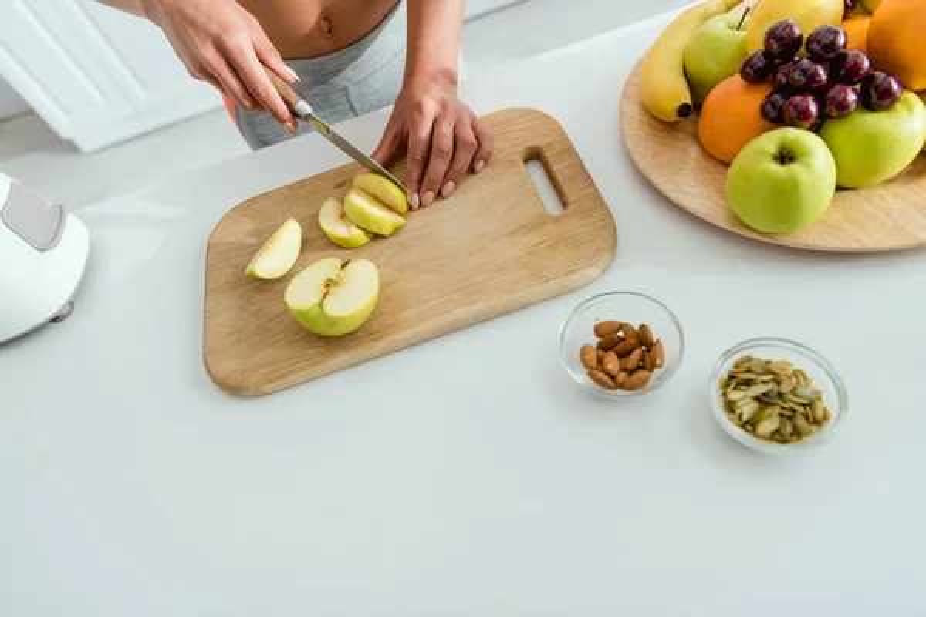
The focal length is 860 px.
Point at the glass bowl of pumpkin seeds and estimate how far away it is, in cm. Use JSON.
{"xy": [777, 395], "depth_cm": 61.2}
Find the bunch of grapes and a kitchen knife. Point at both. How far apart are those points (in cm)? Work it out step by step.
Bunch of grapes: pixel (815, 77), depth ~ 66.5 cm
Kitchen knife: pixel (326, 128), depth ~ 75.5 cm
Offset across the image ~ 39.5 cm
Depth offset = 75.5 - 66.5 = 9.0 cm
Distance = sqrt(offset across the image**2 + depth offset**2) = sqrt(39.5**2 + 9.0**2) = 40.5 cm
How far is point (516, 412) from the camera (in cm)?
67.0
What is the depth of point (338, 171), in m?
0.832
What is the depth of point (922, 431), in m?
0.607
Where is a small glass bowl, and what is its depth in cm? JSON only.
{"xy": [800, 361], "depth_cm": 63.9}
